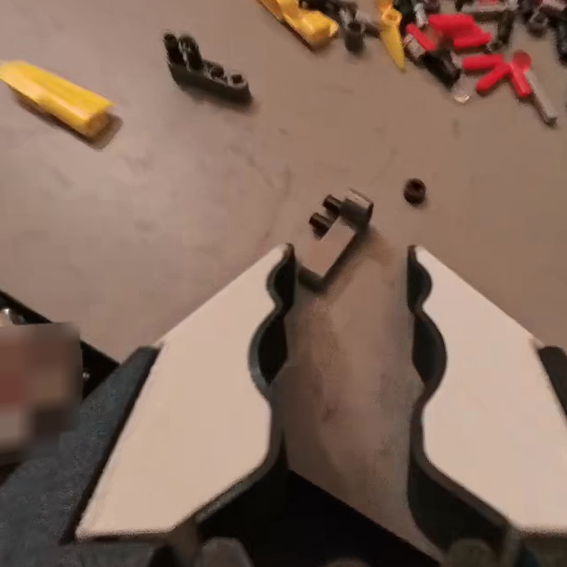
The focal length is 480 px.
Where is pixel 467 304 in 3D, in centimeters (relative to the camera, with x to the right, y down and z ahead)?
(4.2, 0.5, 10.2)

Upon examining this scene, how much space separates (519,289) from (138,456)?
4.91 inches

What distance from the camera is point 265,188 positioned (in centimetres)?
16.7

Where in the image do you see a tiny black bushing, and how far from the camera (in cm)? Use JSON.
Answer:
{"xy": [414, 191], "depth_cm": 16.2}

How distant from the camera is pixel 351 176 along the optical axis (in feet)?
0.548

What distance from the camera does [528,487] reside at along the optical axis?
62 millimetres

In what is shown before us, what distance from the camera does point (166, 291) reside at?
6.13 inches

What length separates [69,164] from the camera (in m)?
0.175

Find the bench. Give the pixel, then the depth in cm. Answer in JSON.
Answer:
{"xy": [495, 223], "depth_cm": 15.6}

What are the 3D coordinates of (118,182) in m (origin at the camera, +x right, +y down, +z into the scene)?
(-0.053, -0.034, 0.172)

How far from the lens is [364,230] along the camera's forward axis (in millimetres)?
159

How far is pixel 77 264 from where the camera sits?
161 mm

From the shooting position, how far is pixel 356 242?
0.157 meters
